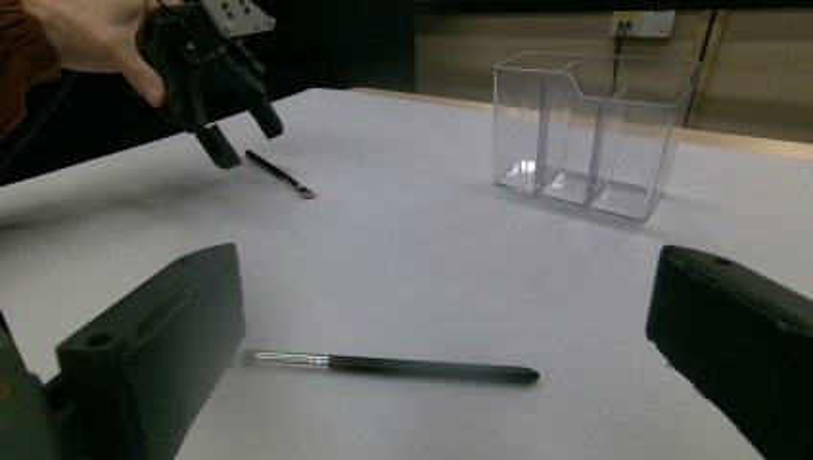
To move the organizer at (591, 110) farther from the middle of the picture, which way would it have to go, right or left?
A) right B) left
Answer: A)
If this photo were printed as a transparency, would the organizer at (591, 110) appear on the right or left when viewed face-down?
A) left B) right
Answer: A)
